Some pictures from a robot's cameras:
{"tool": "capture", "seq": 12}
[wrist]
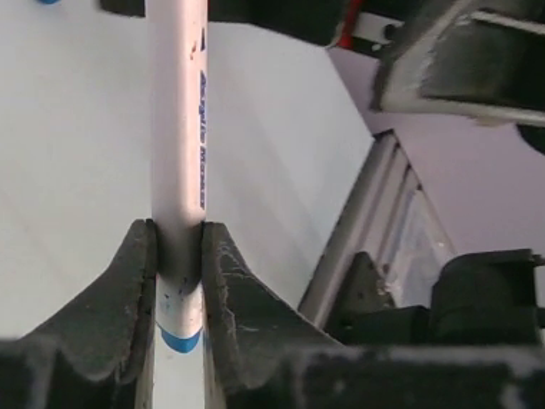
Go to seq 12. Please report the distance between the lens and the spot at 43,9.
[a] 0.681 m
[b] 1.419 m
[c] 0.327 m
[c]
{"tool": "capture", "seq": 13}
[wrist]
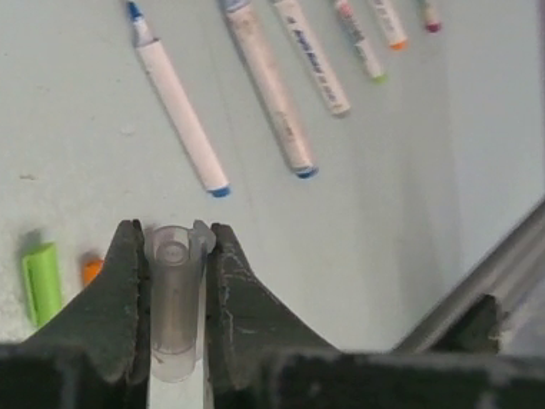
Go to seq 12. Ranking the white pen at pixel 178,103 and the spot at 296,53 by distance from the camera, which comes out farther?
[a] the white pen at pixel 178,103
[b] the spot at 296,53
[b]
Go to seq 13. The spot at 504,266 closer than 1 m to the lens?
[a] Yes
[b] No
[a]
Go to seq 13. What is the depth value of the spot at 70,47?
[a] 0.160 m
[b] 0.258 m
[b]
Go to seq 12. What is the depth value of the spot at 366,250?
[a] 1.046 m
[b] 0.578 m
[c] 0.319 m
[b]
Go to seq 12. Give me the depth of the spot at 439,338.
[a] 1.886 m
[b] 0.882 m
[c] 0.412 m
[c]
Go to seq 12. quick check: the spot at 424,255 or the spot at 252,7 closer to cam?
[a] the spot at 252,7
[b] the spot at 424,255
[a]
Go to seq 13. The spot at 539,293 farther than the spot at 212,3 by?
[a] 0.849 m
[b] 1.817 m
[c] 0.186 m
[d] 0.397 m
[d]
